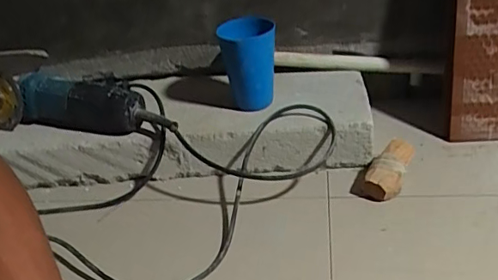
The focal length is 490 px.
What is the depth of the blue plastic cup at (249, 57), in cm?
69.4
